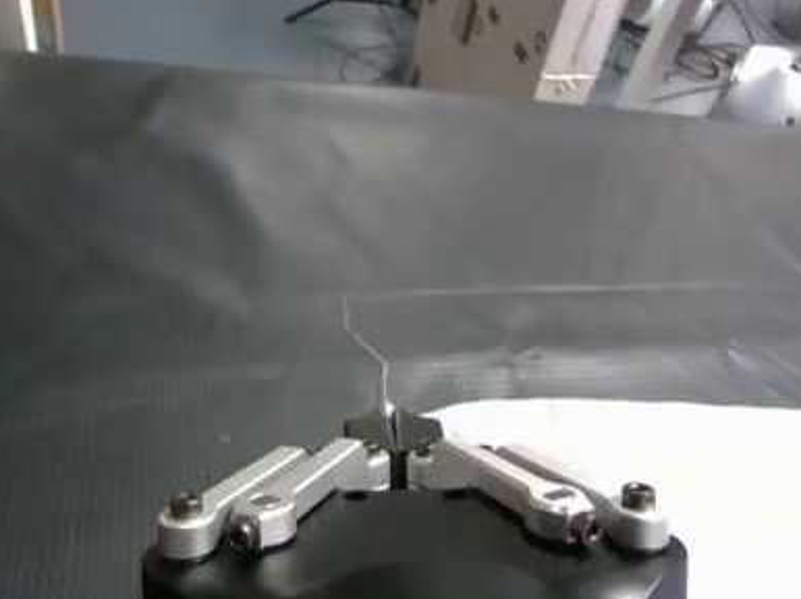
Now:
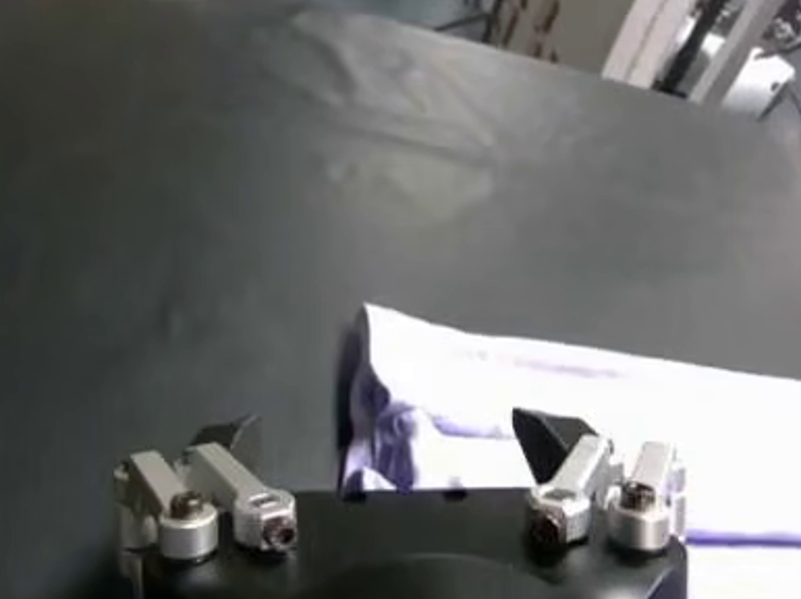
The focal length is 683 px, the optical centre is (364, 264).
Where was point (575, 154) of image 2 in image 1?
[636, 290]
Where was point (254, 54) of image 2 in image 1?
[79, 220]
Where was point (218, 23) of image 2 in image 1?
[13, 163]
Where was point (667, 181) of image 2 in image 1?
[776, 303]
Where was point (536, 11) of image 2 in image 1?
out of view
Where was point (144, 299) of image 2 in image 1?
out of view
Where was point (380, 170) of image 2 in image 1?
hidden
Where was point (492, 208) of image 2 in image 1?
hidden
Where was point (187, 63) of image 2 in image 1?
out of view
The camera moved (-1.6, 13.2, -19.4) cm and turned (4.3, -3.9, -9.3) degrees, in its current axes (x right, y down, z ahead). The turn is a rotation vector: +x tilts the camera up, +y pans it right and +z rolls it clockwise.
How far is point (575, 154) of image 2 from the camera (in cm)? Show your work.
In image 1: (636, 290)
Lens distortion: small
With the camera's turn undone = (636, 290) rotated by (-4.3, 3.9, 9.3) degrees = (681, 392)
Shift in y = 392 − 154 = 238 px
Pixels from centre = 392 − 264 = 128 px
Depth = (focal length × move down − pixels from centre × move ahead) / shift = (683 × 13.2 − 128 × (-19.4)) / 238 = (9015.6 − (-2483.2)) / 238 = 11498.8 / 238 = 48.3 cm
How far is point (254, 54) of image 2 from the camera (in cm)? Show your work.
In image 1: (79, 220)
Lens distortion: small
With the camera's turn undone = (79, 220) rotated by (-4.3, 3.9, 9.3) degrees = (139, 231)
Shift in y = 231 − 54 = 177 px
Pixels from centre = 231 − 264 = -33 px
Depth = (focal length × move down − pixels from centre × move ahead) / shift = (683 × 13.2 − (-33) × (-19.4)) / 177 = (9015.6 − 640.2) / 177 = 8375.4 / 177 = 47.3 cm
